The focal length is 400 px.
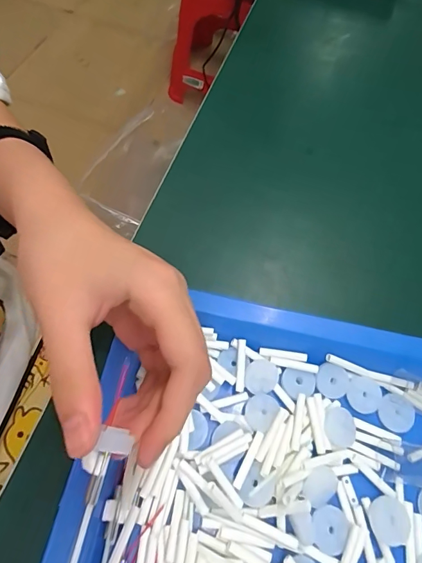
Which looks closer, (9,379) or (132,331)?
(132,331)

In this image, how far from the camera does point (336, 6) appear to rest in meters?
0.452

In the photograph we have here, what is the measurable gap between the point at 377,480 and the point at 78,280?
0.204 metres

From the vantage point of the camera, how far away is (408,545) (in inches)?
9.54

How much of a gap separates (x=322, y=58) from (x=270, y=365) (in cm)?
35.9

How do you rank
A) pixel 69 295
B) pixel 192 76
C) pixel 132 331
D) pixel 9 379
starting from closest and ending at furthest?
1. pixel 69 295
2. pixel 132 331
3. pixel 9 379
4. pixel 192 76

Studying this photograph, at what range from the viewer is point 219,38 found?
1.492 m

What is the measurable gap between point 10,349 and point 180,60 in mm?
1147

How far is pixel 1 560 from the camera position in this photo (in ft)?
0.812

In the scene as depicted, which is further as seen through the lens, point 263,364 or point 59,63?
point 59,63

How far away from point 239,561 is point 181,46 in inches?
53.27

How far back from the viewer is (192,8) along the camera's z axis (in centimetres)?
110.8

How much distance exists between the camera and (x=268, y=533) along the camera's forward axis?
234mm

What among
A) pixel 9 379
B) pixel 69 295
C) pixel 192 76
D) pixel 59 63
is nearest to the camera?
pixel 69 295

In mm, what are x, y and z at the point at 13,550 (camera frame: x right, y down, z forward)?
(-106, 141, 250)

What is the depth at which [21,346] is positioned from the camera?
43.9cm

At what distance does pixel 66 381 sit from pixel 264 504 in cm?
13.7

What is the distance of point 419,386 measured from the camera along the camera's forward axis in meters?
0.271

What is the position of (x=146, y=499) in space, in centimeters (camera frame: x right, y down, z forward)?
(-3.4, 11.2, 23.8)

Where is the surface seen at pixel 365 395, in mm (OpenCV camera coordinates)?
(98, 68, 265)

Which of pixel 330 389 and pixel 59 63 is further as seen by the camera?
pixel 59 63

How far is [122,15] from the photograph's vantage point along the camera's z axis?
1.695m

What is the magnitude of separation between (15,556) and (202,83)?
1279 mm
